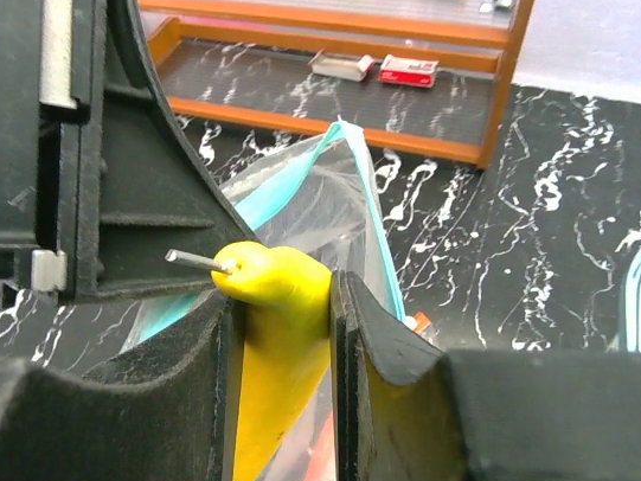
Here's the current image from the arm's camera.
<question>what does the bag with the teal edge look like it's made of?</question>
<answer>it looks like it's made of clear plastic.</answer>
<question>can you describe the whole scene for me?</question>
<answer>a black gripper is holding a yellow object with a grey stem, right by a clear bag with teal edging. behind it there's a dark surface with white marbled veins. an orange-framed rack with a couple of small boxes on it sits further back.</answer>
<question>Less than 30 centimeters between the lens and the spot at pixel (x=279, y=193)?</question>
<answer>yes</answer>
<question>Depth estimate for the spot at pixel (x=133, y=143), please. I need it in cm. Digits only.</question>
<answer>14</answer>
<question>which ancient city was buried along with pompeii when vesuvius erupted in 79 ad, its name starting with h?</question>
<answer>herculaneum</answer>
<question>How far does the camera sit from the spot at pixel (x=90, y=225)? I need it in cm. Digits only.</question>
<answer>12</answer>
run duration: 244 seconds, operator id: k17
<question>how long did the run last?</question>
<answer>244 seconds</answer>
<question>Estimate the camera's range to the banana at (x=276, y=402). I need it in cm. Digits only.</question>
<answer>14</answer>
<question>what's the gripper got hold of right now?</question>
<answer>a yellow object with a thin grey stem</answer>
